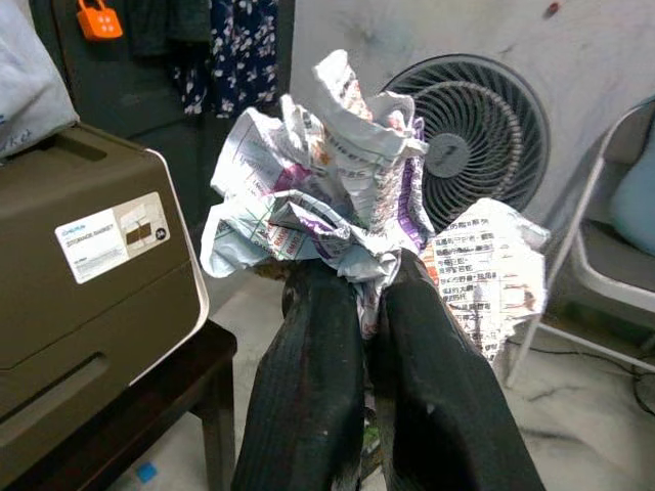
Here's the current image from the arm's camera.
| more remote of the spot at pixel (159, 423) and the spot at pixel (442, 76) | spot at pixel (442, 76) |
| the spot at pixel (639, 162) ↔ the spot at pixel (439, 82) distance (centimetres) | 74 |
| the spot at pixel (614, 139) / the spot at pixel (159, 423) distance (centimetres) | 116 |
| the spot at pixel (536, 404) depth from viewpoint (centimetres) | 105 |
